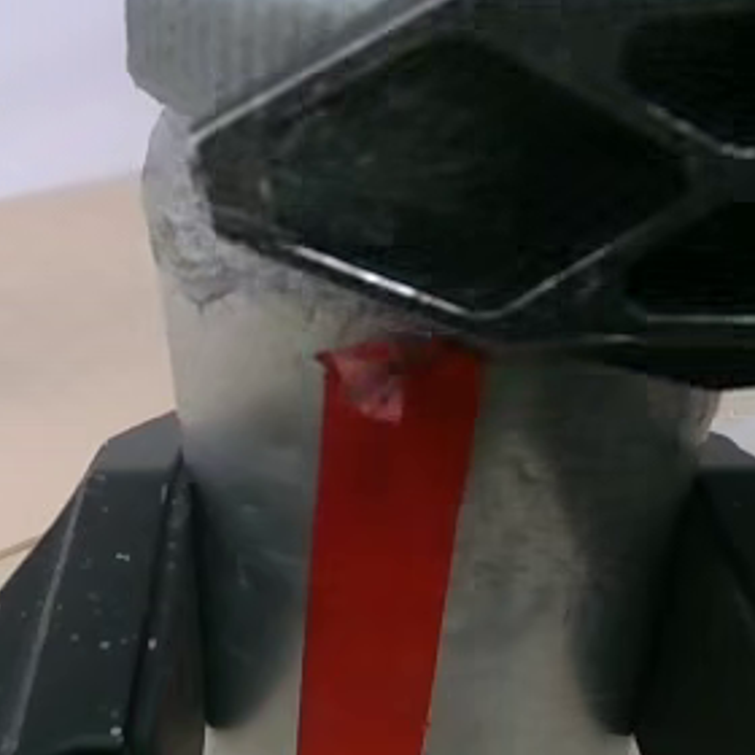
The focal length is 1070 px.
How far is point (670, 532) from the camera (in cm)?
7.7
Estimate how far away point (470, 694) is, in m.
0.075
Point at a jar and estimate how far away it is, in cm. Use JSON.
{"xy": [381, 645], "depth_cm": 7.4}
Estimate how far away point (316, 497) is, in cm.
7.1
